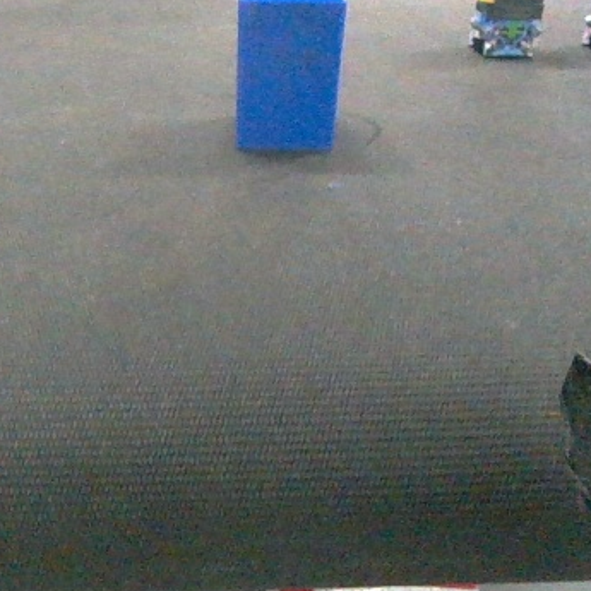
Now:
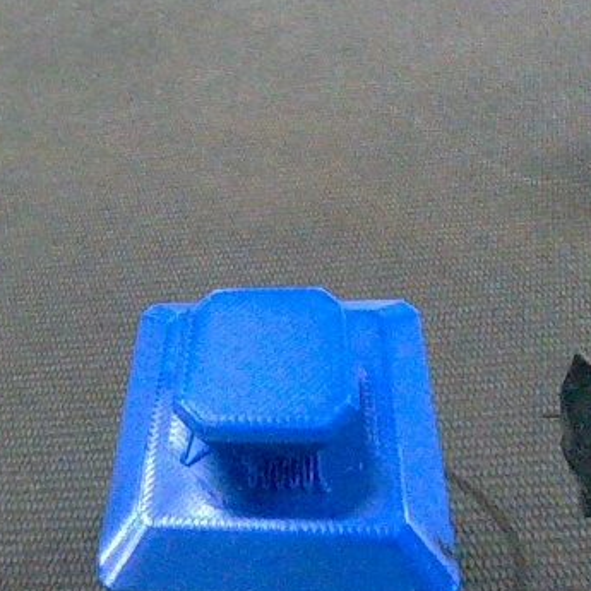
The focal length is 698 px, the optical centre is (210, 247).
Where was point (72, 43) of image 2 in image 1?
[143, 16]
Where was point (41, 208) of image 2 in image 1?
[143, 55]
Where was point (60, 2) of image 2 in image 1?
[131, 4]
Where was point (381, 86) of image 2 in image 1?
hidden
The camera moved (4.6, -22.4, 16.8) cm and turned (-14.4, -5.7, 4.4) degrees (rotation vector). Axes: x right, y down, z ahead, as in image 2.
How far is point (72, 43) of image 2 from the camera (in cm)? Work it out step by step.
Same point in image 1: (143, 16)
Lens distortion: small
Corrected for the turn = (143, 16) rotated by (14.4, 5.7, -4.4) degrees = (182, -195)
Parallax in y = -195 − 43 = -238 px
Pixels from centre = -195 − 247 = -442 px
Depth = (focal length × move down − pixels from centre × move ahead) / parallax = (698 × (-22.4) − (-442) × 16.8) / (-238) = (-15635.2 − (-7425.6)) / (-238) = -8209.6 / (-238) = 34.5 cm
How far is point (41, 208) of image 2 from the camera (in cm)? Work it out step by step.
Same point in image 1: (143, 55)
Lens distortion: small
Corrected for the turn = (143, 55) rotated by (14.4, 5.7, -4.4) degrees = (186, -147)
Parallax in y = -147 − 208 = -355 px
Pixels from centre = -147 − 247 = -394 px
Depth = (focal length × move down − pixels from centre × move ahead) / parallax = (698 × (-22.4) − (-394) × 16.8) / (-355) = (-15635.2 − (-6619.2)) / (-355) = -9016 / (-355) = 25.4 cm
